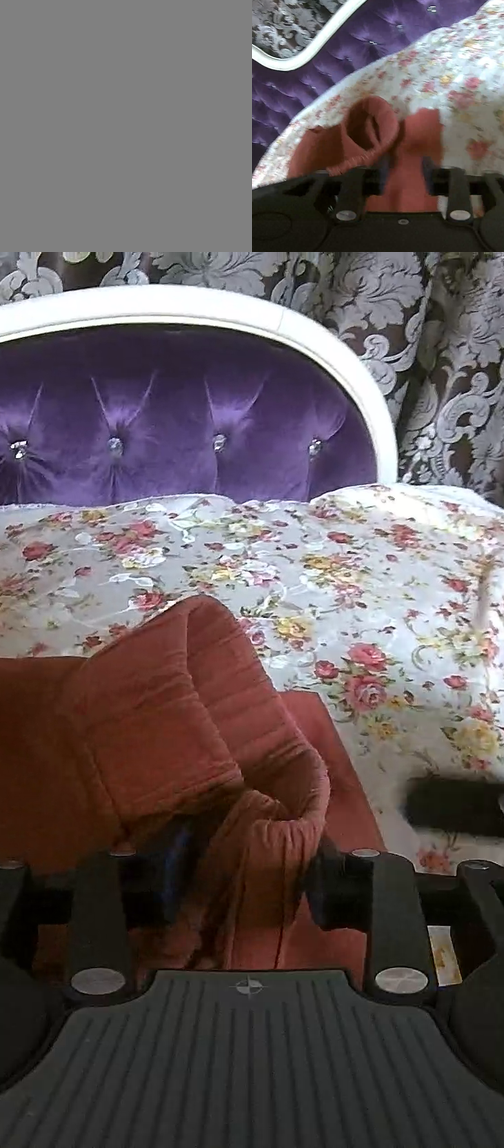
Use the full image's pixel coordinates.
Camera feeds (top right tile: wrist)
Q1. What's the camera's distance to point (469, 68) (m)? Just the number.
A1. 0.270

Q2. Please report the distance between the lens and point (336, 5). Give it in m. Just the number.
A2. 0.512

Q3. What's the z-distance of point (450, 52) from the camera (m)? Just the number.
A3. 0.336

